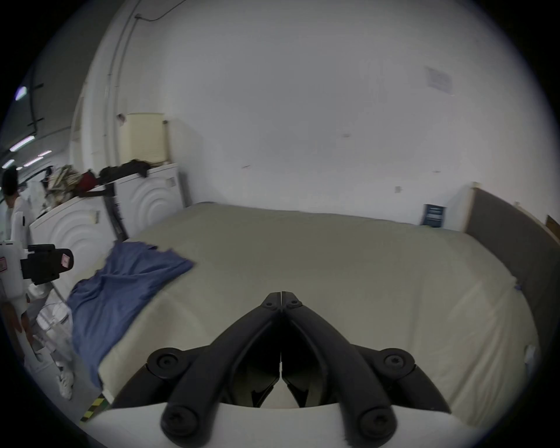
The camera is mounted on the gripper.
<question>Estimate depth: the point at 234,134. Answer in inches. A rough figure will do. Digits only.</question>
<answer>39</answer>
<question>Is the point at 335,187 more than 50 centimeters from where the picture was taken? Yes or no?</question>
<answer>Yes.</answer>
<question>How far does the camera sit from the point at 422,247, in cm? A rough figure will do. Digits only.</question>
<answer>57</answer>
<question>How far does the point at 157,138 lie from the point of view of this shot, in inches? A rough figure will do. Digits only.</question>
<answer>41</answer>
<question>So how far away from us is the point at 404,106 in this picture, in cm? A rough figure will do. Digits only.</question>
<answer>60</answer>
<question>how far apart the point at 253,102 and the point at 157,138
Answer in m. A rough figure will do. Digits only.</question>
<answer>0.90</answer>
